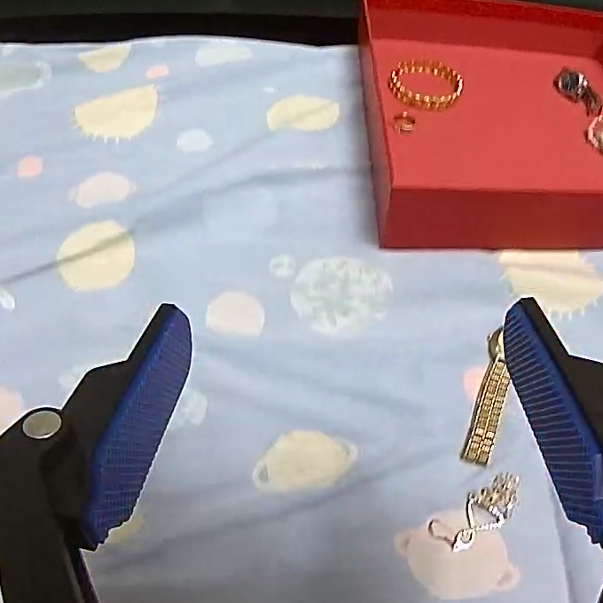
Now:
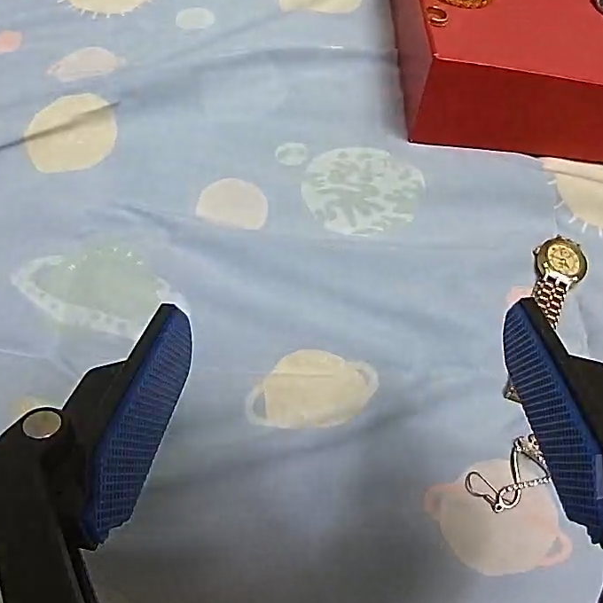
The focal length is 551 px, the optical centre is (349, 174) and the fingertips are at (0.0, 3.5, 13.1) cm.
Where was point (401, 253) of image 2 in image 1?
[375, 346]
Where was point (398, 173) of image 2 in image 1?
[371, 278]
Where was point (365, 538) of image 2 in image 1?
[348, 573]
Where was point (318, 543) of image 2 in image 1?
[309, 577]
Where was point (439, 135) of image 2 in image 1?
[406, 240]
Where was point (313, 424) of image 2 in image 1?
[305, 486]
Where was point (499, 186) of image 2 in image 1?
[457, 284]
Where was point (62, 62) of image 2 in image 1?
[81, 188]
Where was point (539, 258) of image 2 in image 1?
[492, 343]
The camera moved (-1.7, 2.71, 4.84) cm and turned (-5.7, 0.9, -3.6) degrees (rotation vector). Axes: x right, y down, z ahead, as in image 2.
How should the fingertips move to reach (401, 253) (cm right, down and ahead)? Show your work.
Match in image 1: (375, 346)
Lens distortion: small
Without the rotation = (375, 346) rotated by (5.7, -0.9, 3.6) degrees = (357, 288)
Parallax in x = 357 - 401 = -44 px
Pixels from centre = 357 - 349 = 8 px
Depth = (focal length * move right - pixels from centre * move ahead) / parallax = (551 * (-1.7) - 8 * 4.84) / (-44) = (-936.7 - 38.72) / (-44) = -975.42 / (-44) = 22.2 cm
Right of the camera = (x - centre x) * depth / focal length = (401 - 349) * 22.2 / 551 = 2.1 cm
Down from the camera = (y - centre y) * depth / focal length = (253 - 174) * 22.2 / 551 = 3.2 cm
From the fingertips = (right, down, depth) - fingertips = (2.1, 3.2, 22.2) - (0.0, 3.5, 13.1) = (2.1, -0.3, 9.1) cm
Between the fingers? no
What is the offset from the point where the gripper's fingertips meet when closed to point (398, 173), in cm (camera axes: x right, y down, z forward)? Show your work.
Match in image 1: (371, 278)
Lens distortion: small
Without the rotation = (371, 278) rotated by (5.7, -0.9, 3.6) degrees = (357, 223)
Parallax in y = 223 - 173 = 50 px
Pixels from centre = 223 - 174 = 49 px
Depth = (focal length * move down - pixels from centre * move ahead) / parallax = (551 * 2.71 - 49 * 4.84) / 50 = (1493.21 - 237.16) / 50 = 1256.05 / 50 = 25.1 cm
Right of the camera = (x - centre x) * depth / focal length = (398 - 349) * 25.1 / 551 = 2.2 cm
Down from the camera = (y - centre y) * depth / focal length = (173 - 174) * 25.1 / 551 = 0.0 cm
From the fingertips = (right, down, depth) - fingertips = (2.2, 0.0, 25.1) - (0.0, 3.5, 13.1) = (2.2, -3.5, 12.0) cm
Between the fingers? no
